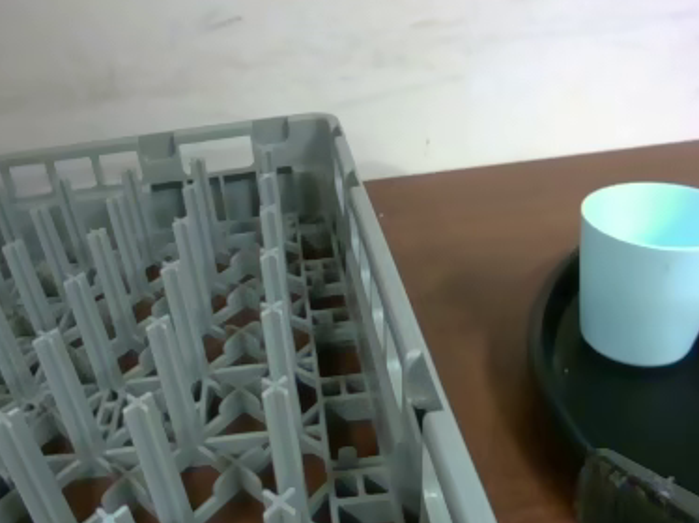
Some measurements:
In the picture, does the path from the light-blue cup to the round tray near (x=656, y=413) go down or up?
down
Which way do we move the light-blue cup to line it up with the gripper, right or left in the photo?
left
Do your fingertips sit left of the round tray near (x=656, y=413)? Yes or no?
yes
